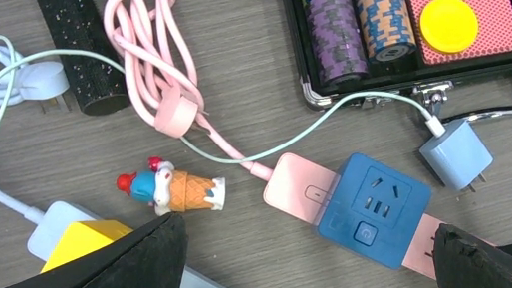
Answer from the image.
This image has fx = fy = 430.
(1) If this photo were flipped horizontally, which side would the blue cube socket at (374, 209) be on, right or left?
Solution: left
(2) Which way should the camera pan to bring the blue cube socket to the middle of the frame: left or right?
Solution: right
